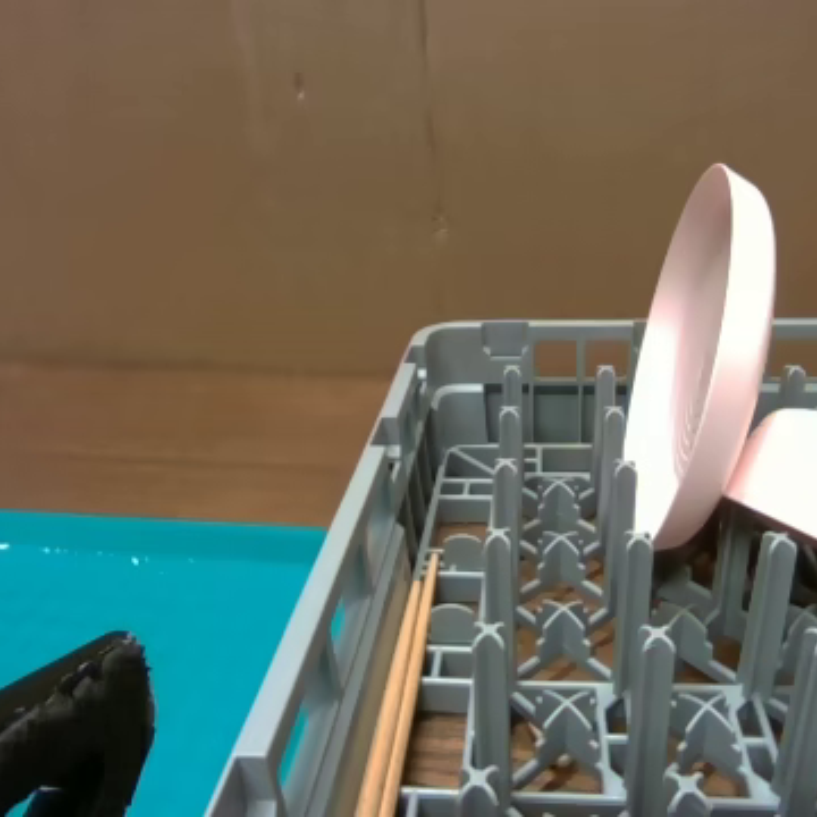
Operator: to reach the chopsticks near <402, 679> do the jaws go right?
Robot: no
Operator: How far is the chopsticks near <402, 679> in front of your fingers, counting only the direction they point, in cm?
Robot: 15.4 centimetres
